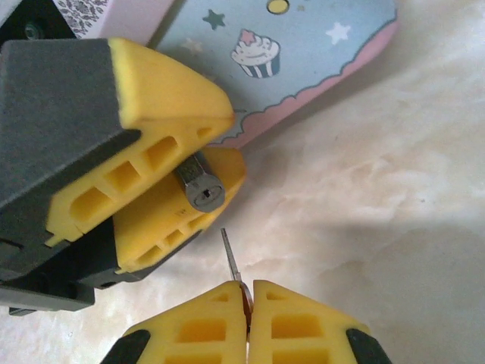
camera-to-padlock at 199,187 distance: 4 inches
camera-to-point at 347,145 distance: 5 inches
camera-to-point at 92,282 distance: 5 inches
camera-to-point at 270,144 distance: 7 inches
